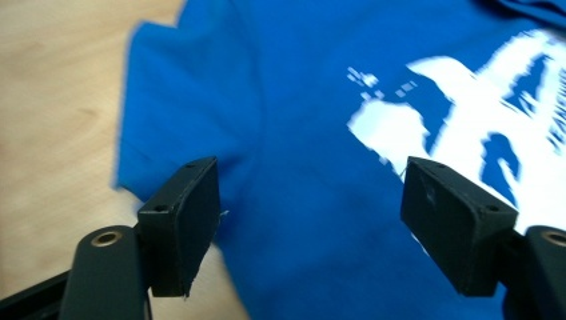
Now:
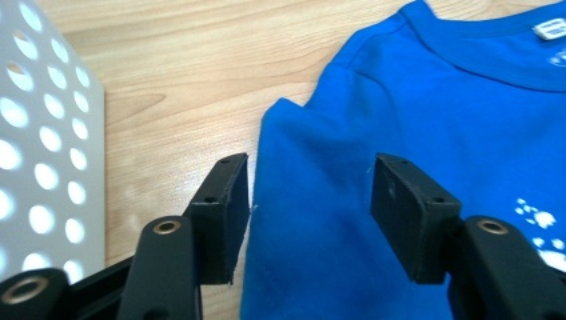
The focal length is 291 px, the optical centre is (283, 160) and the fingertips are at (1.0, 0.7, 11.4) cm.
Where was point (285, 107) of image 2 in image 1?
[151, 31]
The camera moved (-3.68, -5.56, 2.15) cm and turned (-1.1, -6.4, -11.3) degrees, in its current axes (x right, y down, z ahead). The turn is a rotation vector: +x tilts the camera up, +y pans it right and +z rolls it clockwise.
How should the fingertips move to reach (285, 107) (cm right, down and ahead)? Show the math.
In image 1: (151, 31)
Lens distortion: small
With the camera's turn undone = (151, 31) rotated by (1.1, 6.4, 11.3) degrees = (214, 10)
Parallax in y = 10 − 107 = -97 px
Pixels from centre = 10 − 160 = -150 px
Depth = (focal length × move down − pixels from centre × move ahead) ÷ parallax = (291 × (-5.56) − (-150) × 2.15) ÷ (-97) = (-1617.96 − (-322.5)) ÷ (-97) = -1295.46 ÷ (-97) = 13.4 cm
Right of the camera = (x − centre x) × depth ÷ focal length = (285 − 283) × 13.4 ÷ 291 = 0.1 cm
Down from the camera = (y − centre y) × depth ÷ focal length = (107 − 160) × 13.4 ÷ 291 = -2.4 cm
From the fingertips = (right, down, depth) − fingertips = (0.1, -2.4, 13.4) − (1.0, 0.7, 11.4) = (-0.9, -3.1, 2.0) cm
Would the fingertips close on that exact spot? no
